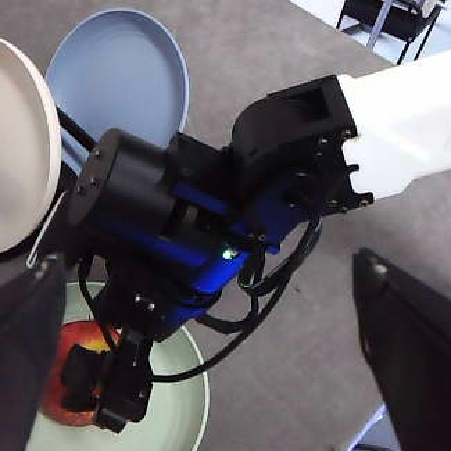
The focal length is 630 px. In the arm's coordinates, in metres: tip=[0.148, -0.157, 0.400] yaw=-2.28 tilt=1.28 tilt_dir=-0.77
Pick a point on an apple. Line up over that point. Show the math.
Apple: pixel (83, 332)
Going straight down, the gripper lands: below the image
Gap right in the image ≈ -0.036 m
Gap up in the image ≈ 0.212 m
Image right, in the arm's axes = (cos(yaw), sin(yaw)) = (cos(-2.28), sin(-2.28)) = (-0.651, -0.759)
Image up, in the arm's axes = (-sin(yaw), cos(yaw)) = (0.759, -0.651)
Move = gap right × image right + gap up × image up = -0.036 × (-0.651, -0.759) + 0.212 × (0.759, -0.651) = (0.184, -0.111) m
New position = tip + move = (0.148, -0.157) + (0.184, -0.111) = (0.332, -0.268) m
Length of the move = √(0.184² + (-0.111)²) = 0.215 m
Lined up before moving (within 0.02 m)? 0.215 ≥ 0.02, so no
